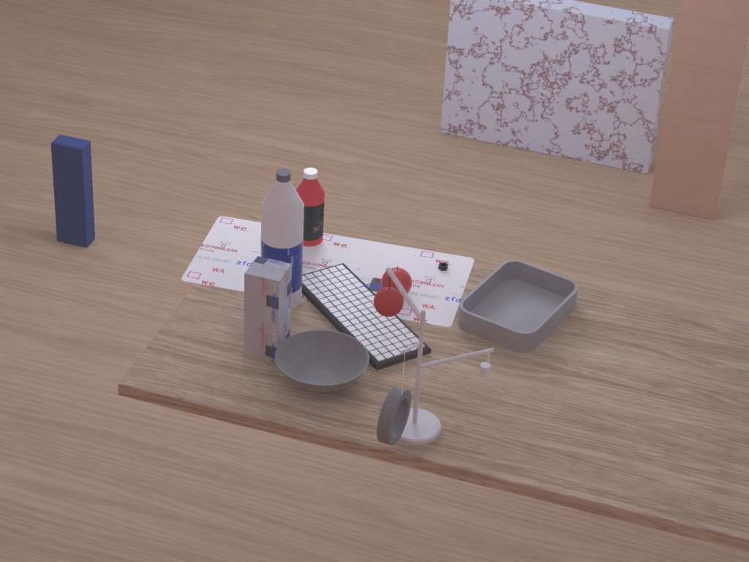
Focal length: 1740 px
Checking the tray at [518, 306] against the surface at [537, 4], the one with less depth is the tray at [518, 306].
Along the camera's viewing axis, the ball at [388, 301] is 3.26 m out.
The estimated depth of the surface at [561, 454] from the camera is 3.32 m.
As the crow flies, the tray at [518, 306] to the ball at [388, 301] is 0.54 m.
The vector from the surface at [247, 89] to the box at [266, 307] has a length of 2.76 m.
Looking through the camera, the surface at [567, 266] is about 5.25 m away.
From the lens, the box at [266, 307] is about 3.45 m away.
